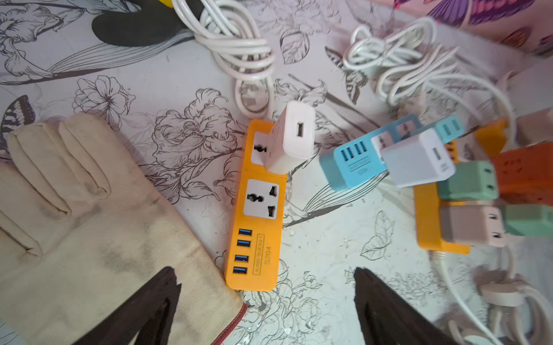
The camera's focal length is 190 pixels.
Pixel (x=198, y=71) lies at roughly 0.238 meters from the camera.
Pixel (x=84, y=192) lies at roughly 0.171 meters from the camera.
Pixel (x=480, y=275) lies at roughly 0.285 meters from the camera.
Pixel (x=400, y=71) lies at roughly 0.297 meters from the camera.
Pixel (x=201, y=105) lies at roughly 0.230 meters from the camera.
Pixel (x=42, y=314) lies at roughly 0.147 meters from the camera.
